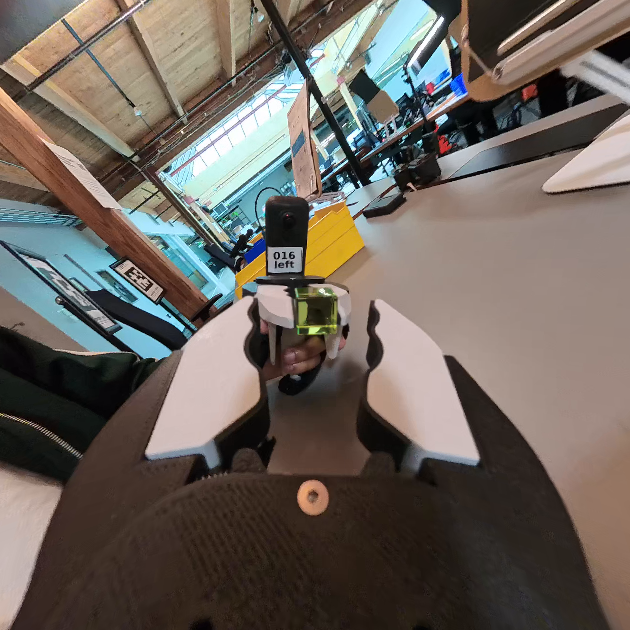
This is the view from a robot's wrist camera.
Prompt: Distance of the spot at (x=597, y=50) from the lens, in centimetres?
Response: Approximately 115.0 centimetres

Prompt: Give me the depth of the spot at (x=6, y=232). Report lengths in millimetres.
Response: Approximately 3461 millimetres

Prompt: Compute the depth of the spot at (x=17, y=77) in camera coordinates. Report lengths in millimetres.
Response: Approximately 2381 millimetres

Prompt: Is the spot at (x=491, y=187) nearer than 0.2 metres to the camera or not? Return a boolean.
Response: False

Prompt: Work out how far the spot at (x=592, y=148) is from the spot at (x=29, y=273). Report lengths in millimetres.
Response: Approximately 4972 millimetres

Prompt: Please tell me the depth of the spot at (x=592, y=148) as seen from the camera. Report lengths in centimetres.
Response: Approximately 31.3 centimetres

